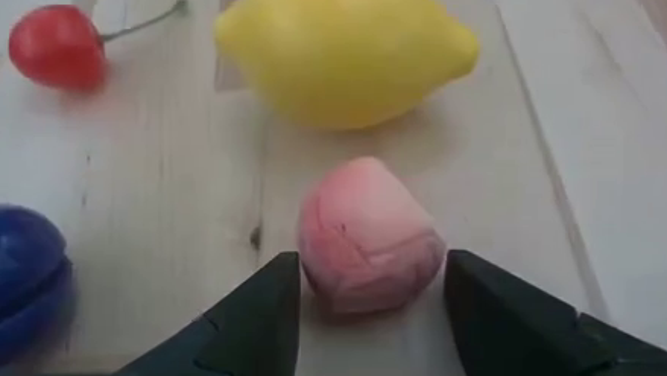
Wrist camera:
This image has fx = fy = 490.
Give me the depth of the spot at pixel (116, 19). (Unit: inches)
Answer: Close to 6.5 in.
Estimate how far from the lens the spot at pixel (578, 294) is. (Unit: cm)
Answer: About 11.0 cm from the camera.
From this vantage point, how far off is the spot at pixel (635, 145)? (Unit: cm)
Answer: 12.8 cm or so.
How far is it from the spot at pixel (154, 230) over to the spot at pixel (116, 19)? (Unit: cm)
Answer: Just about 8.4 cm.
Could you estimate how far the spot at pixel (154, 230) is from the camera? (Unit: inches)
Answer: Roughly 4.9 in.
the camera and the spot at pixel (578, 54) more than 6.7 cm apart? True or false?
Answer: True
